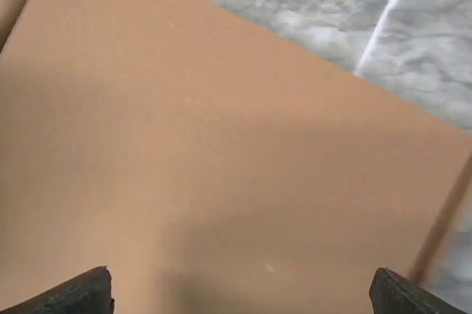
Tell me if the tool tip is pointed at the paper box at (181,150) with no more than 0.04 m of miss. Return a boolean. True
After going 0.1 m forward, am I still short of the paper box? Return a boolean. False
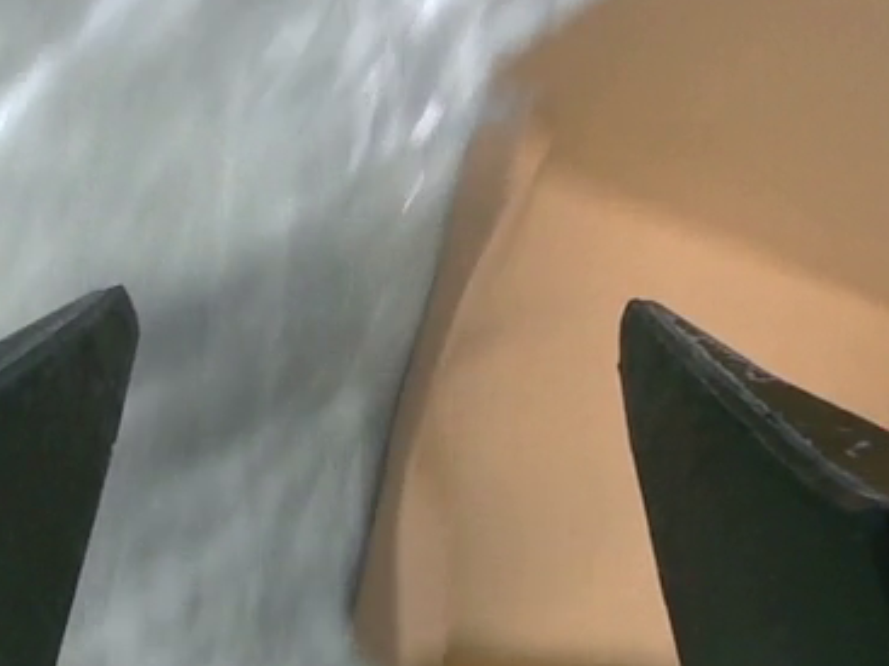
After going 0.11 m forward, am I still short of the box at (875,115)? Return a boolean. False
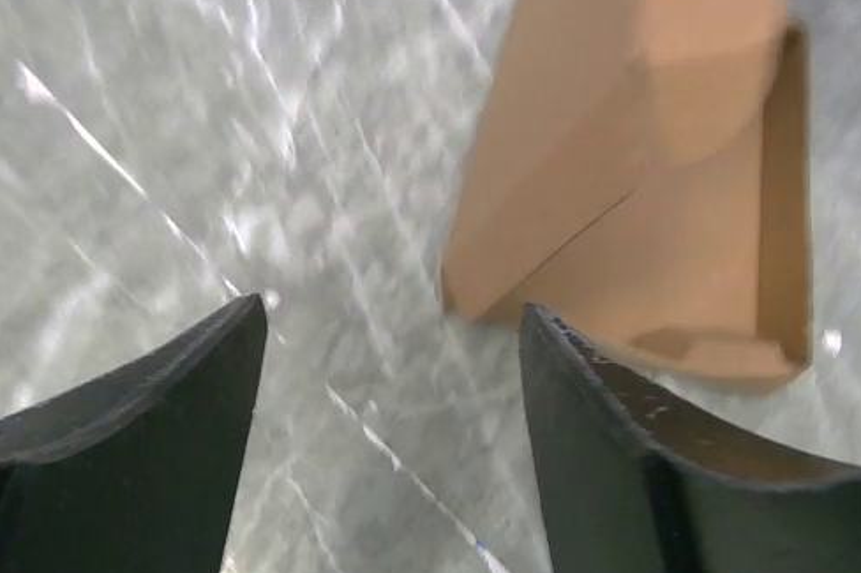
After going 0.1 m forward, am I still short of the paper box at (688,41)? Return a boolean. False
